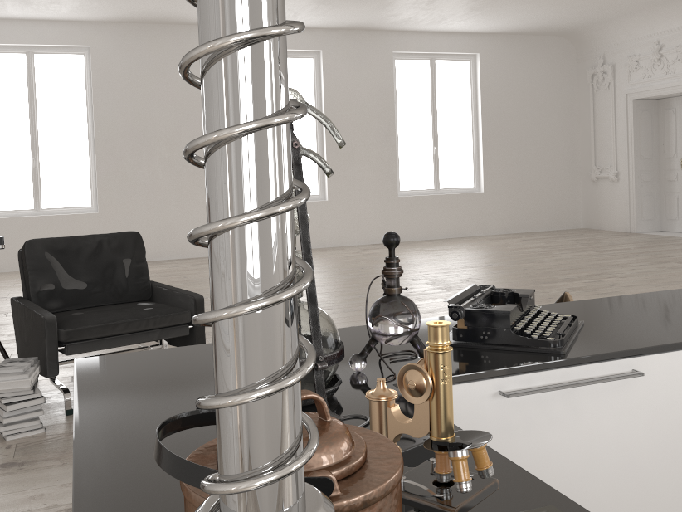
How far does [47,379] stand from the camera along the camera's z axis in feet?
16.6

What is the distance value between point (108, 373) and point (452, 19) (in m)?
11.5

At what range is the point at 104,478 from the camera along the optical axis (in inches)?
44.9

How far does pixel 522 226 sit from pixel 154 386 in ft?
43.4

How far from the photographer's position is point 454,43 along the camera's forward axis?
13373 millimetres

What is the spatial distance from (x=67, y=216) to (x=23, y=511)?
8985 mm

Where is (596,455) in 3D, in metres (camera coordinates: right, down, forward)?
(0.60, 0.46, 1.76)

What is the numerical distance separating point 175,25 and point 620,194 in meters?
8.53

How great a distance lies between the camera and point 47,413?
14.2 feet

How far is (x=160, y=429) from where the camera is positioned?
1.87 feet

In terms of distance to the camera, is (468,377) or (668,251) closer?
(468,377)

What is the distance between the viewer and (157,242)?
11912mm

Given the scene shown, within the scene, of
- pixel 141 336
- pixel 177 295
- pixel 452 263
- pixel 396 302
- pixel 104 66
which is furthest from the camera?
pixel 104 66

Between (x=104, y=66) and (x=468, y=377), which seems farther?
(x=104, y=66)

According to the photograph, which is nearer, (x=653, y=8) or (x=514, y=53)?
(x=653, y=8)

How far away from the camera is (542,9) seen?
38.0 feet

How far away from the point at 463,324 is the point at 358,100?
447 inches

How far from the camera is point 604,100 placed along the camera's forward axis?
1374cm

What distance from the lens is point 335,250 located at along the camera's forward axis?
1242 centimetres

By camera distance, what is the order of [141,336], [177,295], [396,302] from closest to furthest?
1. [396,302]
2. [141,336]
3. [177,295]

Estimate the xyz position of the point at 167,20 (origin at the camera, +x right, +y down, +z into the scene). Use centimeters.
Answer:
(-275, -372, 1131)

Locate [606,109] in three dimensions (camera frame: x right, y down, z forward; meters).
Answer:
(5.03, -2.78, 13.70)

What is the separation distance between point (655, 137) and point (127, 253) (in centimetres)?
1111
